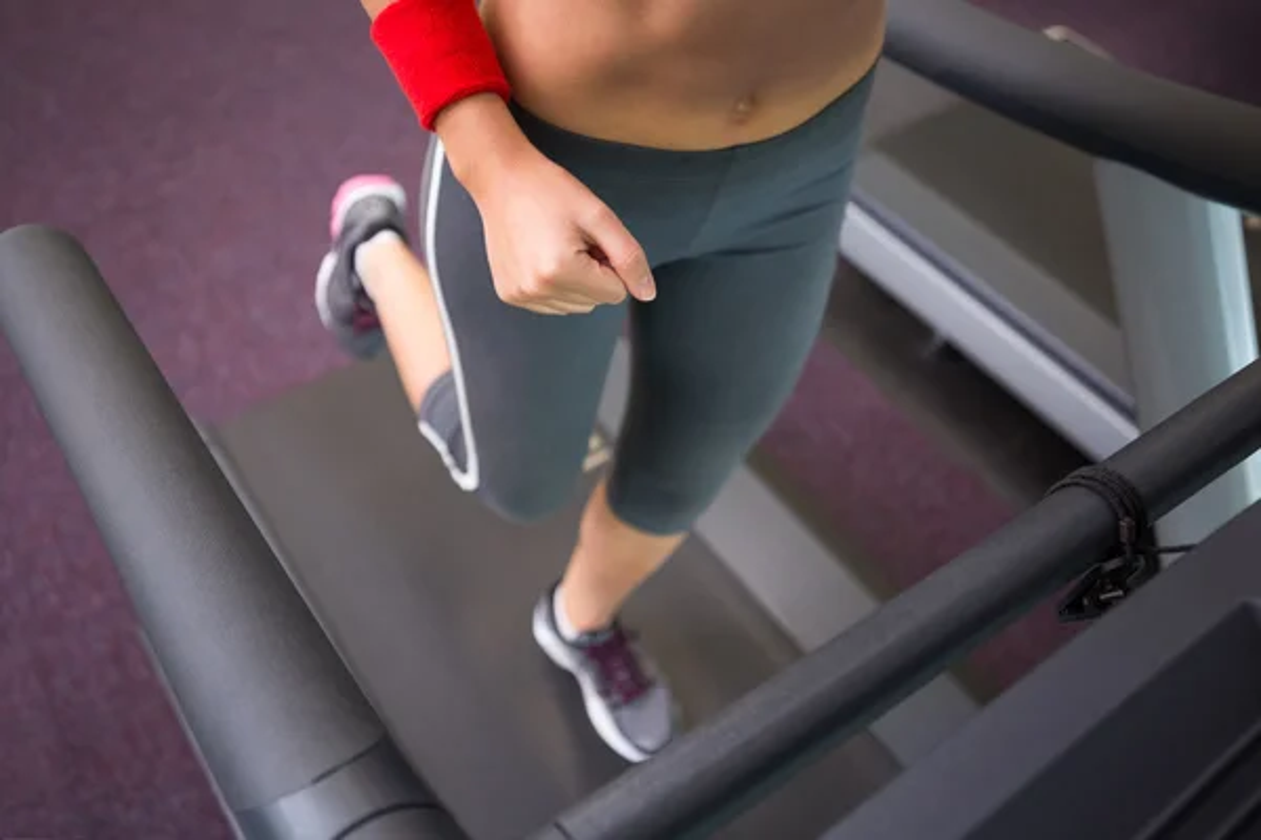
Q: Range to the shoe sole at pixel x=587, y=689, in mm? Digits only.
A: 2153
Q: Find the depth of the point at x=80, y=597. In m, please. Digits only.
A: 2.350
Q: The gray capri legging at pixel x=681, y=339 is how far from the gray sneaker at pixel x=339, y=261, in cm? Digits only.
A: 62.6
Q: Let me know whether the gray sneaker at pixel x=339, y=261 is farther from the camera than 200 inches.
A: Nope.
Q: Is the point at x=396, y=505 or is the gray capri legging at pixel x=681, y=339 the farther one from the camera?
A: point at x=396, y=505
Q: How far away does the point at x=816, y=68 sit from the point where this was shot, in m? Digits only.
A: 1.464
